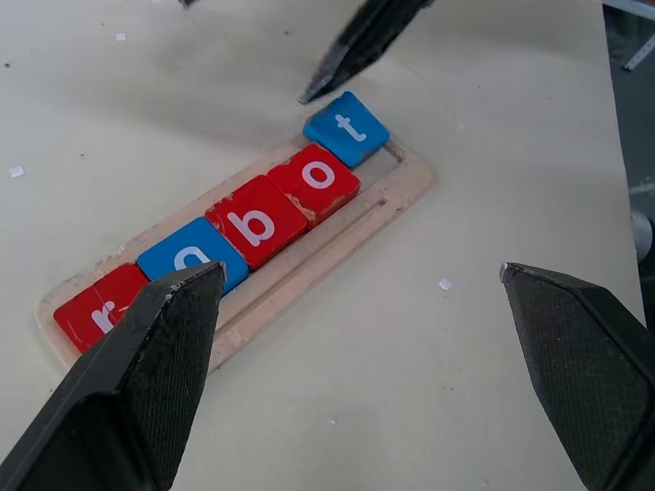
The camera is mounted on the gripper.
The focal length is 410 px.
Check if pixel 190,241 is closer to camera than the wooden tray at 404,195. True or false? true
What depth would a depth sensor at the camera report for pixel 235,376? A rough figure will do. approx. 14 cm
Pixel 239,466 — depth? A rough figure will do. approx. 13 cm
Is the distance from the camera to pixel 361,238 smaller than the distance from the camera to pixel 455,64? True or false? true
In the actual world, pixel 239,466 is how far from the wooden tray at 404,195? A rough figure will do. approx. 13 cm
